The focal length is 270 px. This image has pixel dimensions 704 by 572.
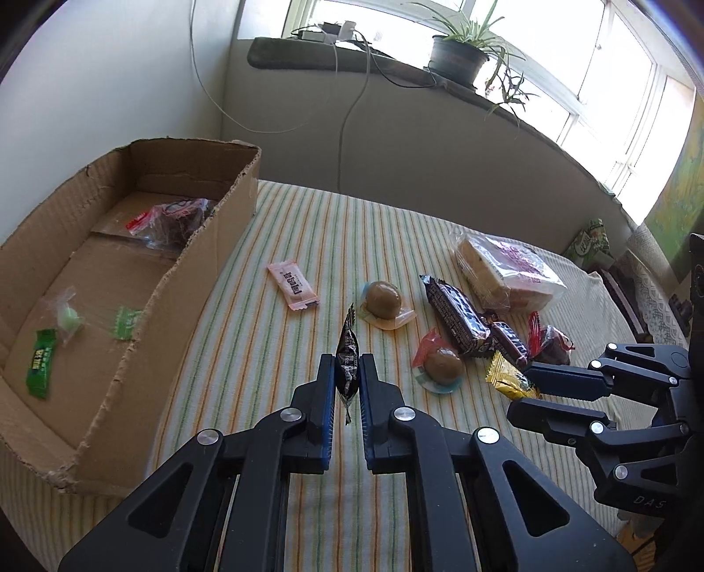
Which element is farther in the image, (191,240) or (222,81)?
(222,81)

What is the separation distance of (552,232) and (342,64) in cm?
82.5

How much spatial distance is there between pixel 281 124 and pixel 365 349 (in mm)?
556

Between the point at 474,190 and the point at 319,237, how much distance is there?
1.903 feet

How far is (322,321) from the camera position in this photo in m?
0.177

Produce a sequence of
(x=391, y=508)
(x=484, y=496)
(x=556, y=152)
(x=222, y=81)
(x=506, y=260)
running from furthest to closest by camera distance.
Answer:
(x=556, y=152)
(x=222, y=81)
(x=506, y=260)
(x=391, y=508)
(x=484, y=496)

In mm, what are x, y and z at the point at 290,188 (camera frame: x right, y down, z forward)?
(-61, -114, 279)

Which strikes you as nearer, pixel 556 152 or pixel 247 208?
pixel 247 208

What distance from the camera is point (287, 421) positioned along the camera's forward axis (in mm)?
76

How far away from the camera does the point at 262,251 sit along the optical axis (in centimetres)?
20.7

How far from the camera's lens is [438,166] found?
0.581 m

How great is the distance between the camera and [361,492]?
10.9 cm

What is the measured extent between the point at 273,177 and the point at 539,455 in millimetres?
696

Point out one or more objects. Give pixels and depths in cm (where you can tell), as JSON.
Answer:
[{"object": "plant", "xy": [458, 52]}, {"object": "open cardboard box", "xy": [110, 282]}, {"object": "pink sachet", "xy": [292, 285], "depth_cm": 18.5}, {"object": "red-and-clear bag", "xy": [174, 218]}, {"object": "striped tablecloth", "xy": [264, 342], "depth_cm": 15.6}, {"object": "small black patterned snack packet", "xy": [347, 357], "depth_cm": 11.8}]

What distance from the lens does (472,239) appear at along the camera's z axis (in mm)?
246

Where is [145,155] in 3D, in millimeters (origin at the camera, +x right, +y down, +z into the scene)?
(-204, -138, 192)

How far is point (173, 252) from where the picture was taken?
16.8cm

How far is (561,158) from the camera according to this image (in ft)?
1.731
